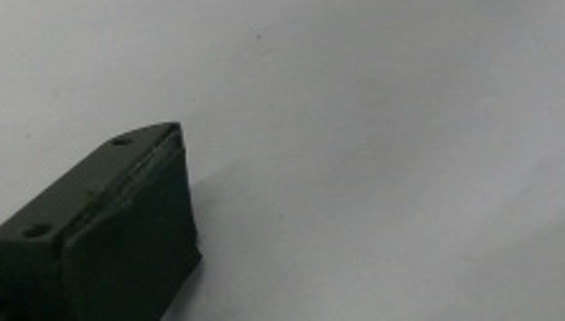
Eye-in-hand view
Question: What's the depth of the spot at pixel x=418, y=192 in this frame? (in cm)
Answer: Looks like 10.2 cm.

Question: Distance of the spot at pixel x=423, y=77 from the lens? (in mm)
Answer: Around 112 mm.

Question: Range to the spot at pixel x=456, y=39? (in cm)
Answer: It's about 11.5 cm away.

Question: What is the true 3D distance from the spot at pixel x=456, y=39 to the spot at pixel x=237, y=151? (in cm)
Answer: Roughly 5.2 cm in a straight line.

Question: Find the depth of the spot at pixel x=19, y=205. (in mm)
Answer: I'd estimate 109 mm.

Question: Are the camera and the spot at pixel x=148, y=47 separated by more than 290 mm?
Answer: no

